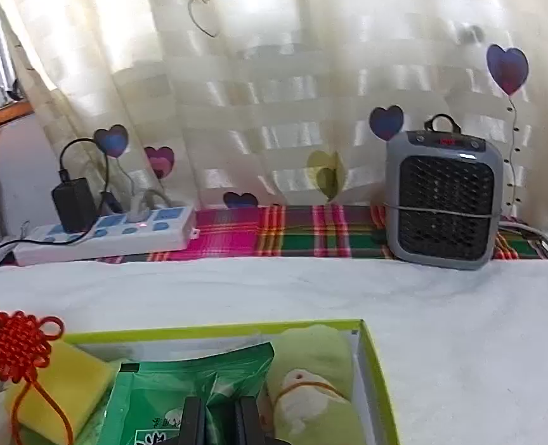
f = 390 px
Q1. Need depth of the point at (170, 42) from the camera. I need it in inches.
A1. 16.0

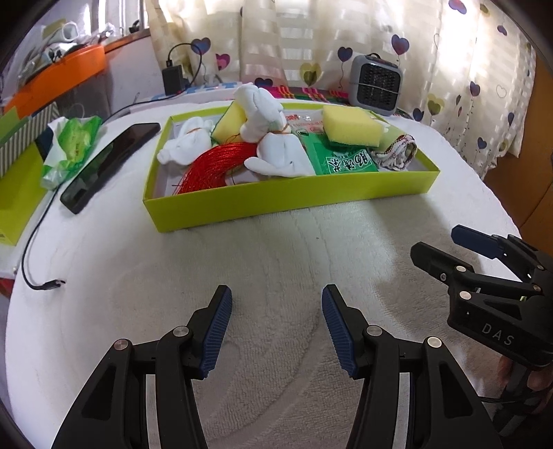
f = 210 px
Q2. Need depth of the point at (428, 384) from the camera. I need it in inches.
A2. 1.7

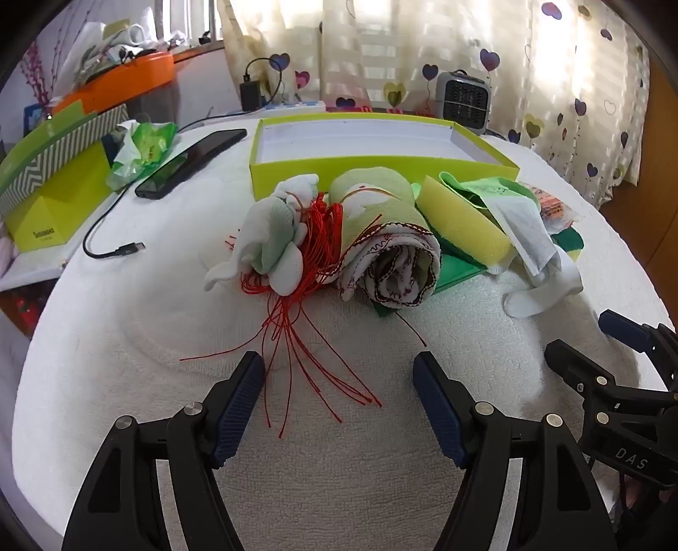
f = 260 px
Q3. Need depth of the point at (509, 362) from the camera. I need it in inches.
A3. 4.6

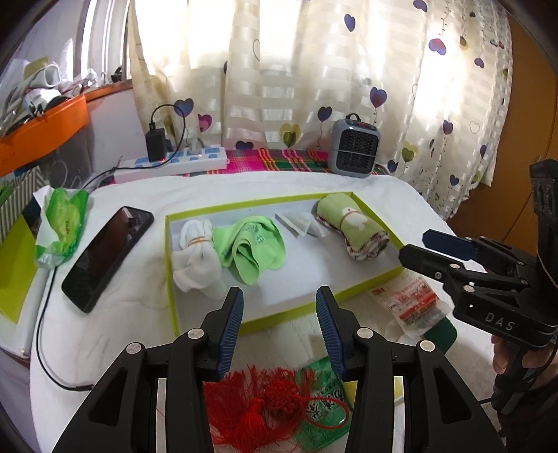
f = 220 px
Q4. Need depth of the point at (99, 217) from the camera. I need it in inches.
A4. 10.1

